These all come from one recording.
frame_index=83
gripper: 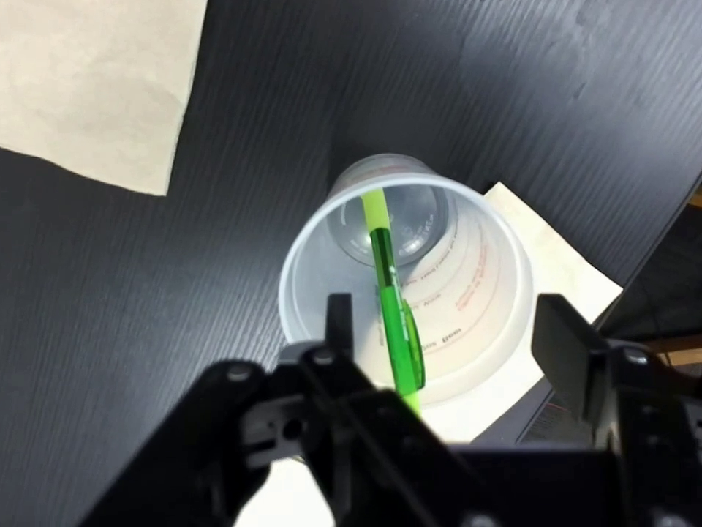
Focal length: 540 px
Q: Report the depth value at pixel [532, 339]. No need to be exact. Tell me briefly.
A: I'd say 168 mm.
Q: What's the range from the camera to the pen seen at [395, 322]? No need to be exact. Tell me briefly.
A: About 227 mm.
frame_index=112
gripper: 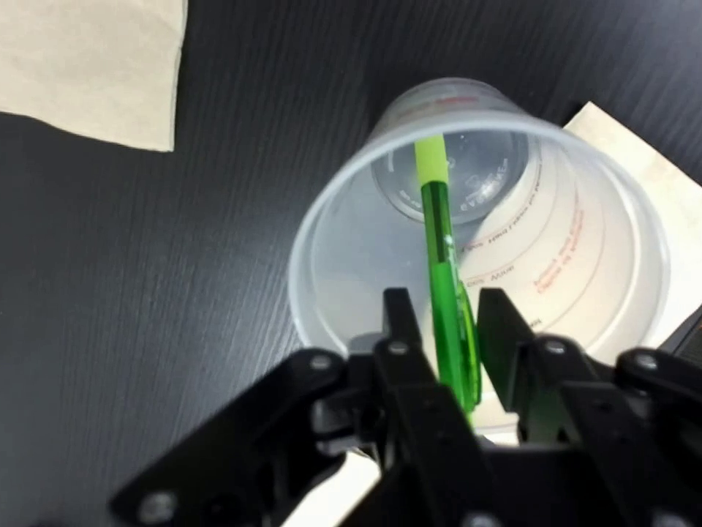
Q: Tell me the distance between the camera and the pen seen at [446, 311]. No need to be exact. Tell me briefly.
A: Its depth is about 160 mm.
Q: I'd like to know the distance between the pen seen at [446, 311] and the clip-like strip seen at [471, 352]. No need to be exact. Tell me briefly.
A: Around 14 mm.
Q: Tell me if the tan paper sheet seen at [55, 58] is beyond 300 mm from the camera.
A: No.
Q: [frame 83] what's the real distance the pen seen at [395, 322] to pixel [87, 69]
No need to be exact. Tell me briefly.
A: Looks like 194 mm.
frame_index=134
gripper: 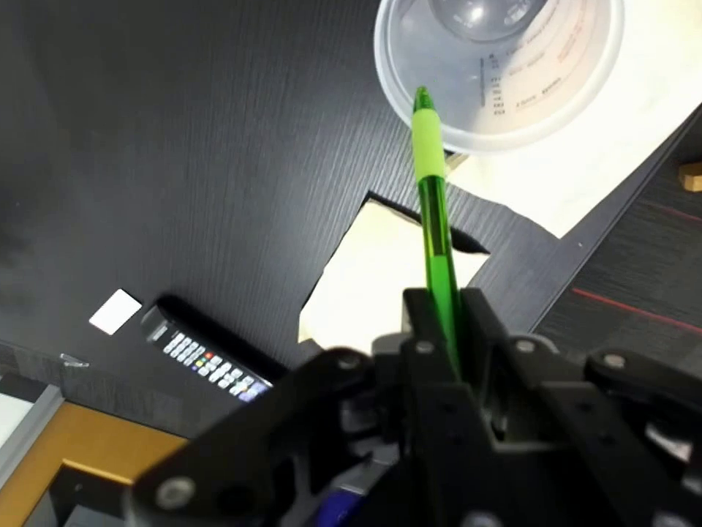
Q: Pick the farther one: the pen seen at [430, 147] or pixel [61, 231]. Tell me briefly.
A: Pixel [61, 231] is further away.
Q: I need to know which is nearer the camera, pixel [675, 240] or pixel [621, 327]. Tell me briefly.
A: Should be pixel [675, 240].
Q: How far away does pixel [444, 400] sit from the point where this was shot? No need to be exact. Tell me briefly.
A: I'd say 99 mm.
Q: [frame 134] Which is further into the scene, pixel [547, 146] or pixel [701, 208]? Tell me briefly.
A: Pixel [701, 208] is the more distant one.
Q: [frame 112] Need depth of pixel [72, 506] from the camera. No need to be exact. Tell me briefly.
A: Roughly 356 mm from the viewpoint.
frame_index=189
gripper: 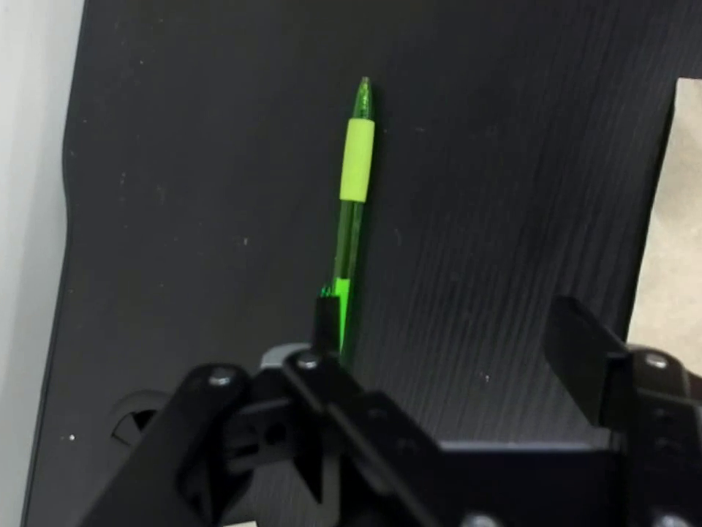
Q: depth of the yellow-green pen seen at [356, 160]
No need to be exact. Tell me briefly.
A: Its depth is about 219 mm.
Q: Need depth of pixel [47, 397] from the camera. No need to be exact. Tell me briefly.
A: The depth is 284 mm.
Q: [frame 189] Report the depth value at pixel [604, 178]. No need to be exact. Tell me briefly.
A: 195 mm, roughly.
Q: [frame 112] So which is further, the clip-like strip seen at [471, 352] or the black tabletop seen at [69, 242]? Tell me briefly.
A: The black tabletop, I'd say.
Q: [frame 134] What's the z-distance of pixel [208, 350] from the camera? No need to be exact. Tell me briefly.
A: Its depth is about 495 mm.
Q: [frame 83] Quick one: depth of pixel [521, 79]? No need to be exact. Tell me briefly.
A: Roughly 268 mm from the viewpoint.
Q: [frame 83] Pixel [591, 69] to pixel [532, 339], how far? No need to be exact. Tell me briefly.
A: Best guess: 168 mm.
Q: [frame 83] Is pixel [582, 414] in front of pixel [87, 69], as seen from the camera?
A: Yes.
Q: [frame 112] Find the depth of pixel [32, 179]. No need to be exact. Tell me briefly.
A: Roughly 251 mm from the viewpoint.
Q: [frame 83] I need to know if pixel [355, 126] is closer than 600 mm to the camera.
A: Yes.
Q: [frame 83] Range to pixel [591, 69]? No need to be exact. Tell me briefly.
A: About 267 mm from the camera.
